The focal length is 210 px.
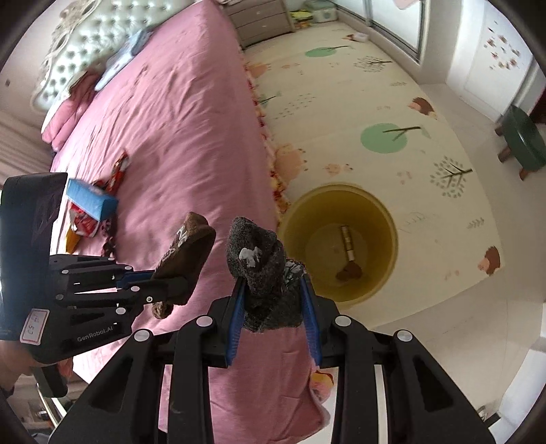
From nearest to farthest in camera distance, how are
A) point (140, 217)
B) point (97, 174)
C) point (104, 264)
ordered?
point (104, 264) → point (140, 217) → point (97, 174)

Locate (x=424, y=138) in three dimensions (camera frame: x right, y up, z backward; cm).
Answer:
(65.3, 38.9, -65.7)

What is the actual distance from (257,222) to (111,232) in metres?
0.29

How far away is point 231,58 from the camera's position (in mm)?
528

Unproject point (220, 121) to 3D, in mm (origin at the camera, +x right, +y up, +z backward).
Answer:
(-93, 195, -336)

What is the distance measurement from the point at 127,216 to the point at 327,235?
0.61 meters

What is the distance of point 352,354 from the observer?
0.06 metres

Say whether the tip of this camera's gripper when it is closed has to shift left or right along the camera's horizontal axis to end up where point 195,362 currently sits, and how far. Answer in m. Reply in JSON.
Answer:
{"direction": "left", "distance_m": 0.024}

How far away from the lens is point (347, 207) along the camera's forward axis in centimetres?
57.3

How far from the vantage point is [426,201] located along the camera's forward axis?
622mm

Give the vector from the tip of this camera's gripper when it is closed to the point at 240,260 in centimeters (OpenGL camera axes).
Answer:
(-1.9, 1.9, 1.3)

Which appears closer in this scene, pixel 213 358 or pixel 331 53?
pixel 213 358

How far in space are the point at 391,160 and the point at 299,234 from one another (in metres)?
0.49

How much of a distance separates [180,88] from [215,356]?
524mm

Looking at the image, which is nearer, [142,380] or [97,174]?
[142,380]

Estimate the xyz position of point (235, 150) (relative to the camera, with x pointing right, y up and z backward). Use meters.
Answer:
(-0.063, 0.138, -0.346)

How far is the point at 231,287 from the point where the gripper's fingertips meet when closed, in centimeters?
13.2

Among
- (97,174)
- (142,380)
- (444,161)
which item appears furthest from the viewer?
(444,161)

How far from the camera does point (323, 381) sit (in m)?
0.36

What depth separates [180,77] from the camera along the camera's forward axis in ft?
1.28

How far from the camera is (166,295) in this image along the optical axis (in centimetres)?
14.2

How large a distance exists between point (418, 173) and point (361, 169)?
24.3 cm

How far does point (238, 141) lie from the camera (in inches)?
14.29

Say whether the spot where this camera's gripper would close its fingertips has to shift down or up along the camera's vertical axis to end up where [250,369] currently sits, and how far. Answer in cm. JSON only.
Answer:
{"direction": "down", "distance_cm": 13.6}

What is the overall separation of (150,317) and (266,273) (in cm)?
25.8

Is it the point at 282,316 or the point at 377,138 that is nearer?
the point at 282,316

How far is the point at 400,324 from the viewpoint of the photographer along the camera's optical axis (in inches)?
22.77
